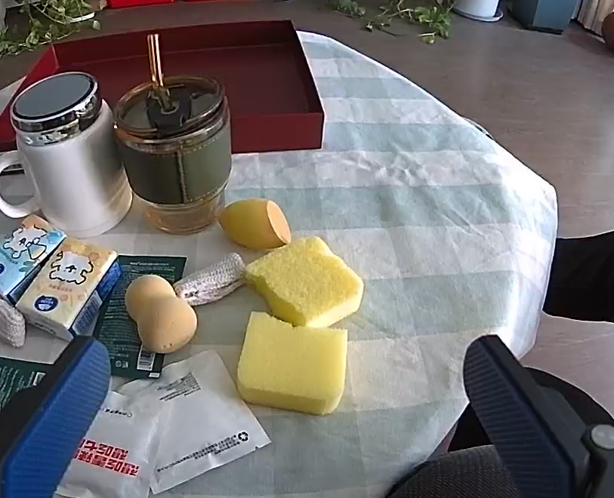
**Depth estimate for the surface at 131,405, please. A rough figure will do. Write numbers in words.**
Twenty-six centimetres

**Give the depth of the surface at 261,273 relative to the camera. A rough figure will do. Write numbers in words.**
Thirty-two centimetres

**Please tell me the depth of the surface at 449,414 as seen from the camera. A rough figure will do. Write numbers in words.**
Twenty-eight centimetres

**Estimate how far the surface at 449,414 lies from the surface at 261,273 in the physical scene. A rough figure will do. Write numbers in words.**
Sixteen centimetres

